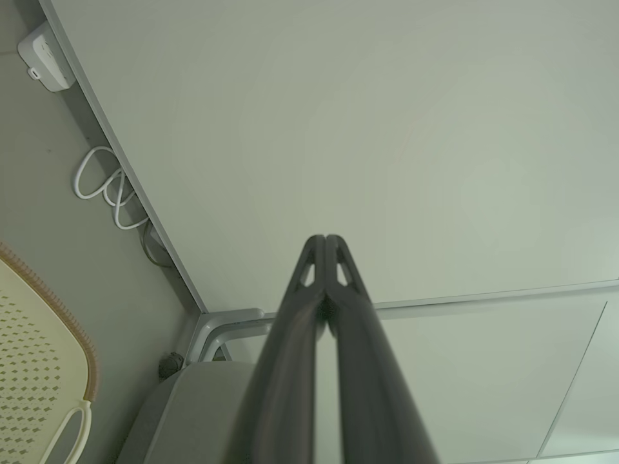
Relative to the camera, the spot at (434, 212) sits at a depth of 700 mm.
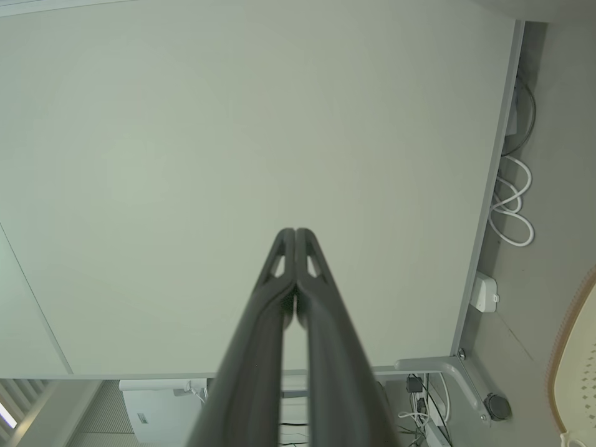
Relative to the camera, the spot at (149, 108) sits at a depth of 595 mm.
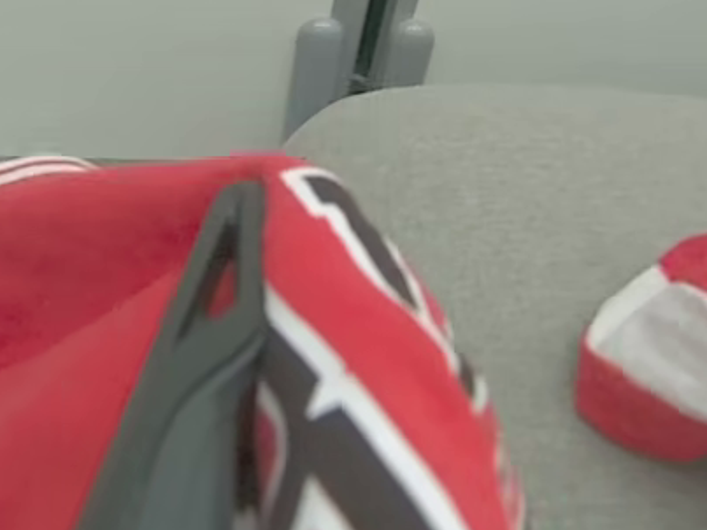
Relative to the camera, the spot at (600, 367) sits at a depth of 293 mm.
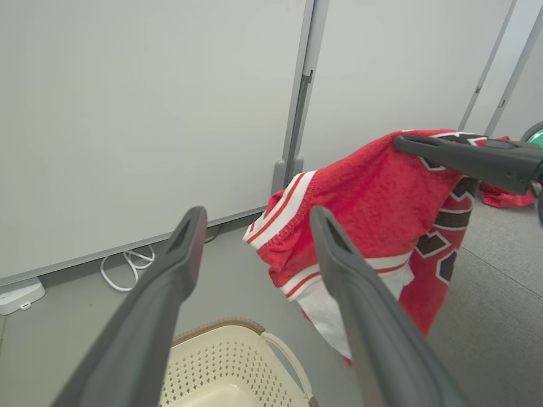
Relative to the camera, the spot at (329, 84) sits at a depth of 807 mm.
